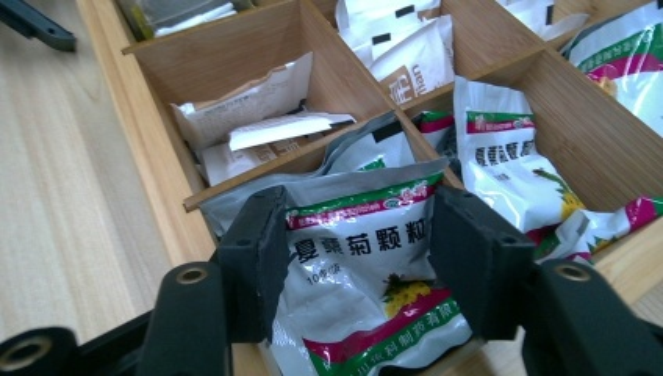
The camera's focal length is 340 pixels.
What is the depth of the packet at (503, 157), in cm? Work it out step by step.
Physical size ≈ 5.5 cm
Endpoints: (460, 77), (541, 227)
Apparent size = sqrt((541 - 460)^2 + (227 - 77)^2) = 170 px
Depth = focal length * physical size / apparent size = 340 * 5.5 / 170 = 11.0 cm
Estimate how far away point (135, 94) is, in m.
0.112
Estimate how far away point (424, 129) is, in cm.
11.4
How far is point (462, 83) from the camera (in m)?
0.101
